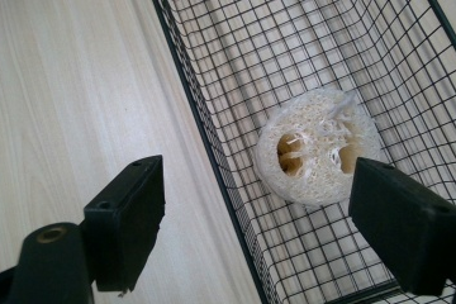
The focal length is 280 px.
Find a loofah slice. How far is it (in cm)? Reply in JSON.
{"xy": [316, 155], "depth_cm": 14.6}
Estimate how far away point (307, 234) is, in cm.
21.4
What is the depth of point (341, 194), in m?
0.146
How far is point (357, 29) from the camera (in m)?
0.228
